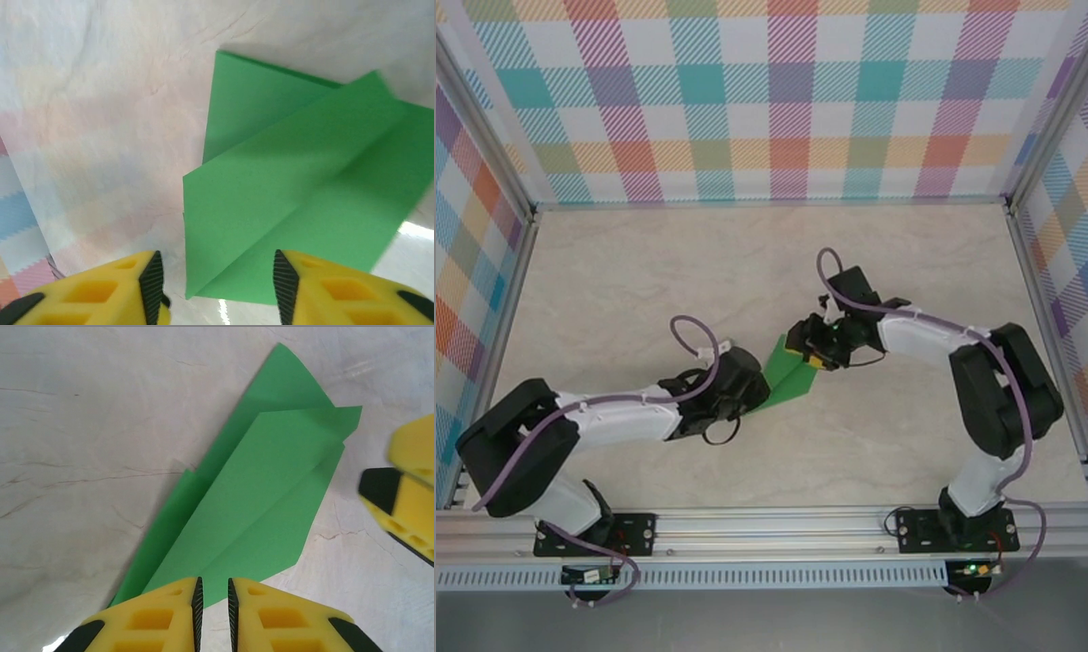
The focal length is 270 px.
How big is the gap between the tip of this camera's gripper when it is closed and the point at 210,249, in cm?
7.0

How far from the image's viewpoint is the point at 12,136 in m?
0.46

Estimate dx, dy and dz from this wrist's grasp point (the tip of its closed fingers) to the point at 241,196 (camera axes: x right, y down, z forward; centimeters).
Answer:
(1.2, -1.9, 3.8)

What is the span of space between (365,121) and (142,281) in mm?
84

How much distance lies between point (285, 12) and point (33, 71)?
293 mm

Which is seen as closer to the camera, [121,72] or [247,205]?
[247,205]

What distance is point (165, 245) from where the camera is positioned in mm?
225

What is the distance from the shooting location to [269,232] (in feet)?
0.46

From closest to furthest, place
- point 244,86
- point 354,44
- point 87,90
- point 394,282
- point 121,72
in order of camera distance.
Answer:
point 394,282
point 354,44
point 244,86
point 121,72
point 87,90

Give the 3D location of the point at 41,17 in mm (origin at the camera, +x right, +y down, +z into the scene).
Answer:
(-151, -128, 231)

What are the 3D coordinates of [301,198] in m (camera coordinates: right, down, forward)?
(0.037, 0.015, 0.112)

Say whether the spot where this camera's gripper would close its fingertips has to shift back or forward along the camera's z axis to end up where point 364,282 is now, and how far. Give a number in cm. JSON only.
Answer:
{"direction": "back", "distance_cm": 2.7}

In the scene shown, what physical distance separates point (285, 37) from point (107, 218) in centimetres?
26.3

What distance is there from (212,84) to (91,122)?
0.495ft

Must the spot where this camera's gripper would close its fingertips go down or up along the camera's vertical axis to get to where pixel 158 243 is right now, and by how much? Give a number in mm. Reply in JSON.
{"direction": "down", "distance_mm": 36}

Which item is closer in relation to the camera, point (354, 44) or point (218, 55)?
point (354, 44)

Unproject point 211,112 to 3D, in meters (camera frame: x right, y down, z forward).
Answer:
(-0.001, -0.026, 0.135)

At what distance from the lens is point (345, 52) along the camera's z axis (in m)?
0.09

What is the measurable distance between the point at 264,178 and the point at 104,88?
0.492ft

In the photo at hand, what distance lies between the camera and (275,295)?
6.14 inches

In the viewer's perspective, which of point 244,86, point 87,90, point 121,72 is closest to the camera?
point 244,86

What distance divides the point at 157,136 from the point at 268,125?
86 mm

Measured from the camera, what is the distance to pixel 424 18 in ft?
0.25

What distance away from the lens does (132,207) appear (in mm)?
241

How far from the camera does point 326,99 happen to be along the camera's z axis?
0.09 m

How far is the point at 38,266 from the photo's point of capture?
24.58 inches

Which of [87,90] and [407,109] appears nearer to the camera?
[407,109]
